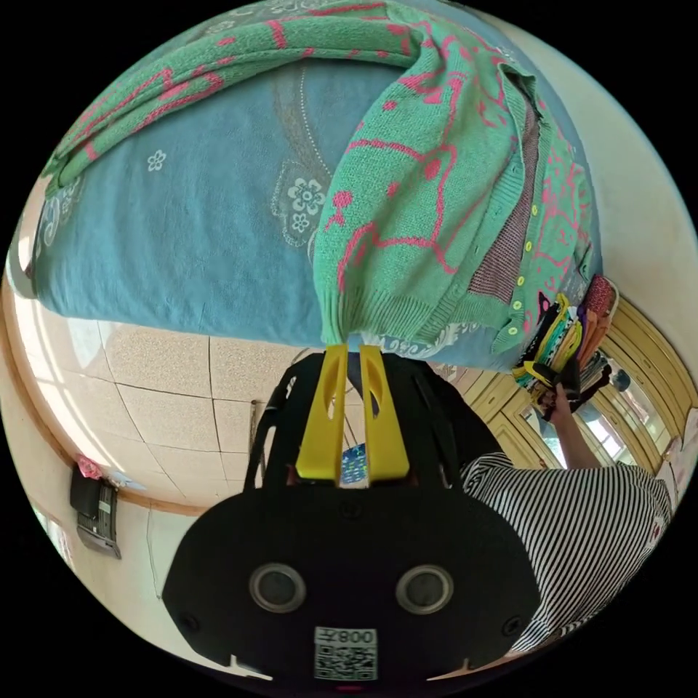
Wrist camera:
Prompt: At what distance from the camera does the surface at (275, 183) appear?
Response: The depth of the surface at (275, 183) is 5 inches.

Prompt: which of the surface at (278, 187) and the surface at (202, 468) does the camera see from farther away
Response: Of the surface at (278, 187) and the surface at (202, 468), the one farther from the camera is the surface at (202, 468).

Prompt: Checking: how far is the surface at (249, 219) from my camera right now?
Response: The surface at (249, 219) lies at roughly 6 inches from the camera.

